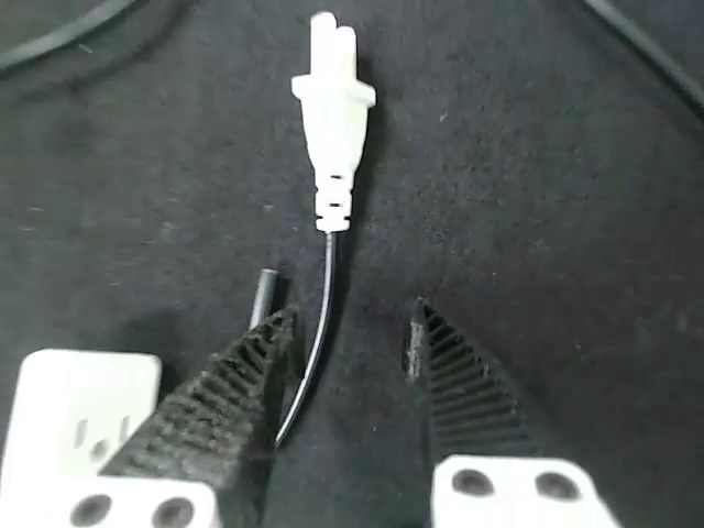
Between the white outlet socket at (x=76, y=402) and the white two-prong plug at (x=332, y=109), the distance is 10 cm.
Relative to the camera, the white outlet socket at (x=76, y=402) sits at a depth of 13 cm.
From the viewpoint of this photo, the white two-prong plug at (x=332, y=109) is 13 cm away.
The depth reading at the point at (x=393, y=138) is 14 cm.
